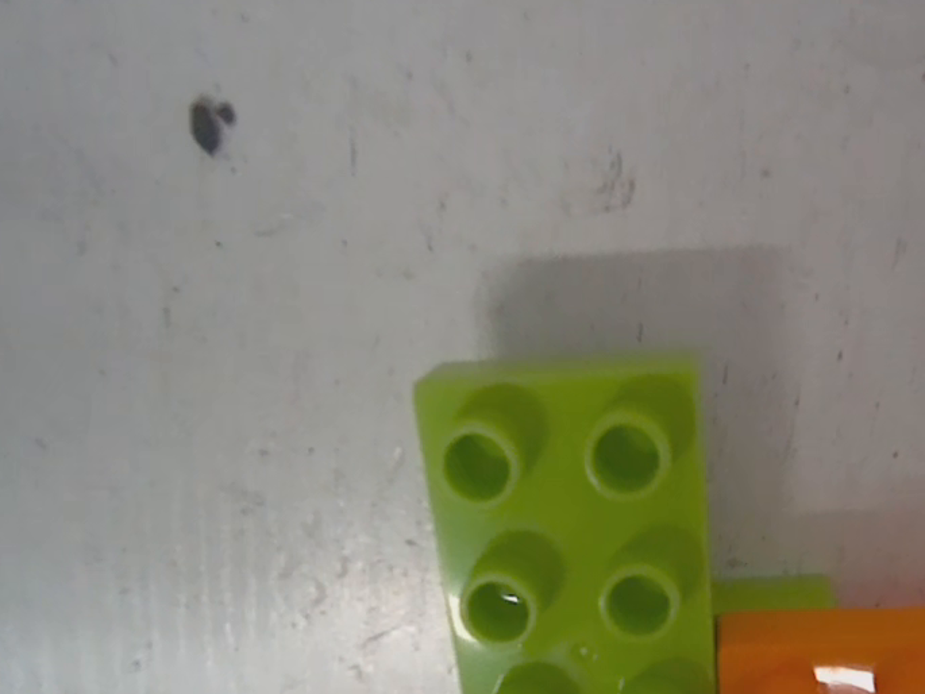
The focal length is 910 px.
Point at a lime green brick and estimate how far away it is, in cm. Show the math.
Position in the image: (569, 459)
Opposite edges: (453, 628), (711, 608)
Size in pixels = √((711 − 453)² + (628 − 608)²) = 259 px
True size ≈ 3.0 cm
Depth = focal length × true size / size in pixels = 910 × 3.0 / 259 = 10.5 cm
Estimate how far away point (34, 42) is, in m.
0.106
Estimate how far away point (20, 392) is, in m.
0.120
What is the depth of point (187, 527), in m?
0.126
